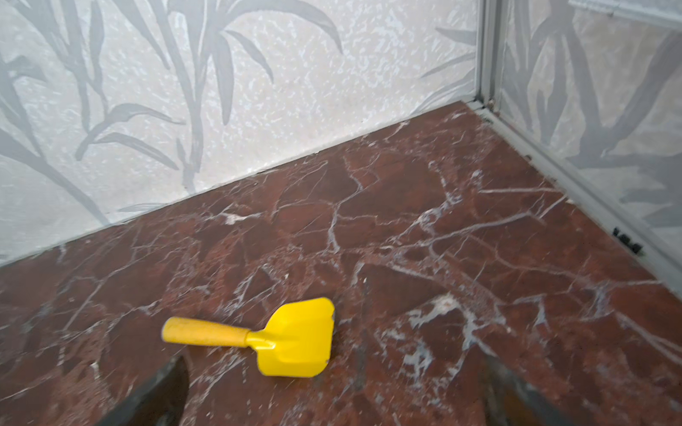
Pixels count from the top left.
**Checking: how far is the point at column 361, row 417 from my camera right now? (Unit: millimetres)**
253 mm

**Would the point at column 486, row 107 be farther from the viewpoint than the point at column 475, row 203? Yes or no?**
Yes

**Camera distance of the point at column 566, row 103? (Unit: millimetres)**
399 mm

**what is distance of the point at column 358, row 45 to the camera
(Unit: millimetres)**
476 mm

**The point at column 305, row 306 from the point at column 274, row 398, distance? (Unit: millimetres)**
83 mm

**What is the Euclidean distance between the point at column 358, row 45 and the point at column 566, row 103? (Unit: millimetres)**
312 mm

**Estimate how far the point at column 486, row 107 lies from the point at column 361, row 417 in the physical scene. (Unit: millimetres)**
509 mm

